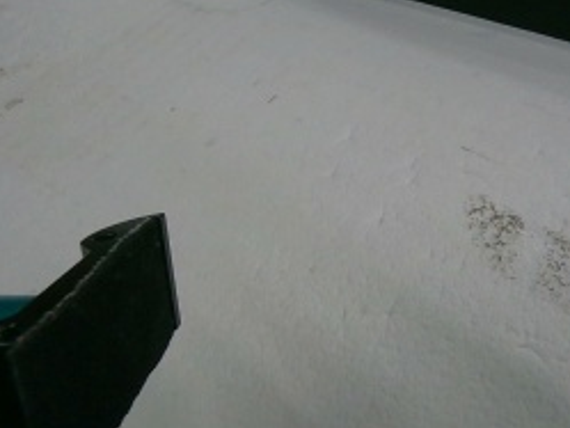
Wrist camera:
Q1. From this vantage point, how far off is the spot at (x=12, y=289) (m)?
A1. 0.181 meters

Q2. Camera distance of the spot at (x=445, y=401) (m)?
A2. 0.123 meters

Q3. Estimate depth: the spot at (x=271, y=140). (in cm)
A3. 19.8 centimeters

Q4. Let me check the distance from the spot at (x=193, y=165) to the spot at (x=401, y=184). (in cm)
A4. 8.1 centimeters

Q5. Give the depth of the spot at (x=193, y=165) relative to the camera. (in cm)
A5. 19.9 centimeters

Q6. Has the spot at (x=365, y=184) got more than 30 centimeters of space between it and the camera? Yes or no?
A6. no

